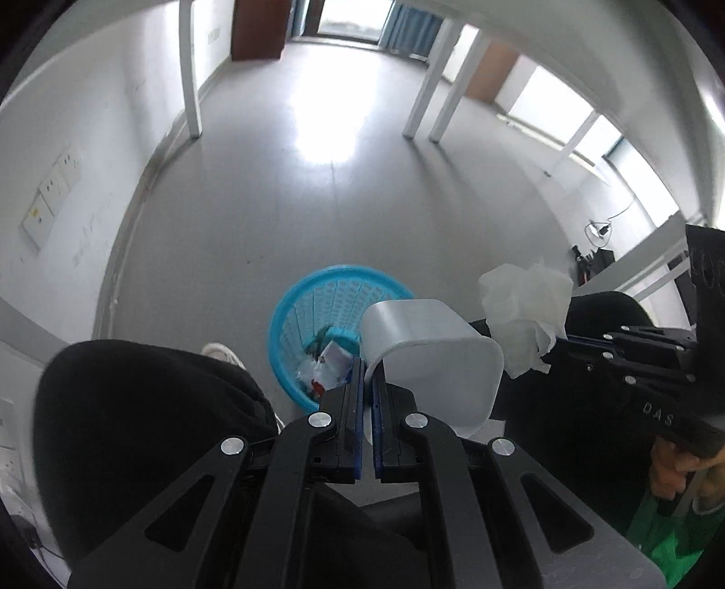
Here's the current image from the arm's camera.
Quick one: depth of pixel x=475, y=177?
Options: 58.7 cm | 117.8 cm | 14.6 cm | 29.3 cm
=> 117.8 cm
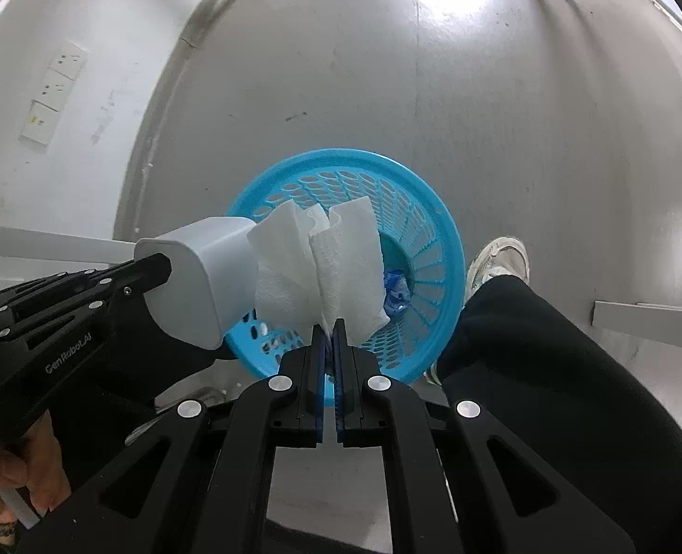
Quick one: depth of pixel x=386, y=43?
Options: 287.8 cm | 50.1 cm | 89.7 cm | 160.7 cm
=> 50.1 cm
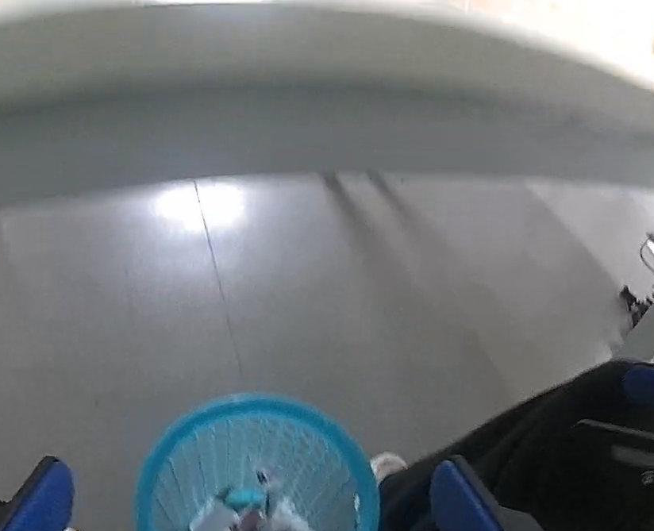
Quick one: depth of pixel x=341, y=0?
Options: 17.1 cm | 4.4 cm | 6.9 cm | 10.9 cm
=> 10.9 cm
